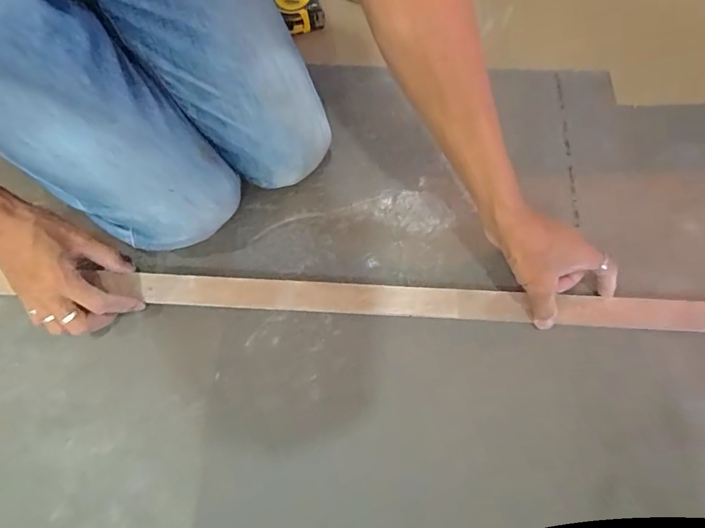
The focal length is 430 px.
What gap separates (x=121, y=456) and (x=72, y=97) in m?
0.327

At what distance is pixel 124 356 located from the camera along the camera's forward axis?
45.2 cm

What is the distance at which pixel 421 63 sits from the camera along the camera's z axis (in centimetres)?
31.0

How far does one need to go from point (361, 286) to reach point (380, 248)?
0.053 m

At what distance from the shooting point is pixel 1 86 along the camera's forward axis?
32.8 centimetres

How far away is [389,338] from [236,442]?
18.4 cm

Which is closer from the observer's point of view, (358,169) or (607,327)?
(607,327)

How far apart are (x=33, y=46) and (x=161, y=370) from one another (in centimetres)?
30.2

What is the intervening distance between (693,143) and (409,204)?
0.403 m

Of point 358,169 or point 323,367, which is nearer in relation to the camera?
point 323,367

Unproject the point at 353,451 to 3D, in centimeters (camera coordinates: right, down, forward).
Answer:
(0.1, 18.4, 41.7)

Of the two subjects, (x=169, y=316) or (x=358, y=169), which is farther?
(x=358, y=169)

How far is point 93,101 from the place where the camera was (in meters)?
0.356

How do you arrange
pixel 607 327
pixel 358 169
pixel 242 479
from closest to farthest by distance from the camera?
1. pixel 242 479
2. pixel 607 327
3. pixel 358 169

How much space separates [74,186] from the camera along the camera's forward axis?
0.385m

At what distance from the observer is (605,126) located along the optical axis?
55.2cm

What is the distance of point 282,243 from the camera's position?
489 mm

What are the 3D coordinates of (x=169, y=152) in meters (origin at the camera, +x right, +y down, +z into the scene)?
(-0.166, -0.102, 0.392)

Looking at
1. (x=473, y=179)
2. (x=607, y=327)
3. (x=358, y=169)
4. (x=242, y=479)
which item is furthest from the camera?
(x=358, y=169)

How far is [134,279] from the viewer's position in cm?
46.8

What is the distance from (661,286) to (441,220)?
0.252 meters

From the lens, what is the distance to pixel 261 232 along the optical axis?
0.492 meters

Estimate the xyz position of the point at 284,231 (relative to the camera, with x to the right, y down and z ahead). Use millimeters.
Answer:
(-78, -38, 492)
